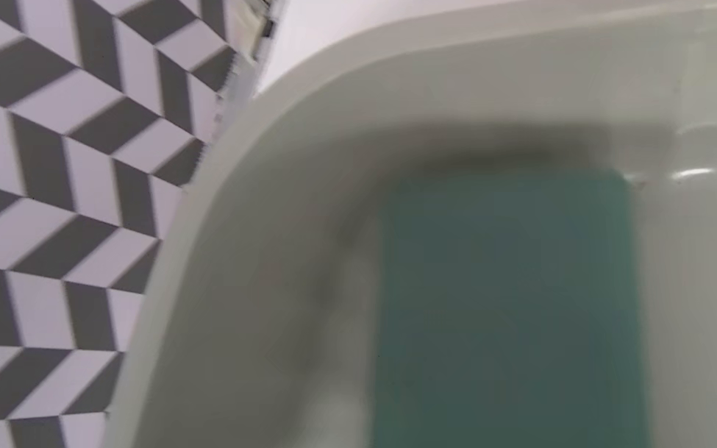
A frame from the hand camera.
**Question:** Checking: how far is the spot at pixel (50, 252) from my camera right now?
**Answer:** 24.7cm.

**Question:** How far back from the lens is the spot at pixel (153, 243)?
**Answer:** 29.0cm.

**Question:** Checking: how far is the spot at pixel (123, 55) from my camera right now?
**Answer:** 24.9cm.

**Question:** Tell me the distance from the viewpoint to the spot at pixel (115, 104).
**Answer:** 25.2cm.

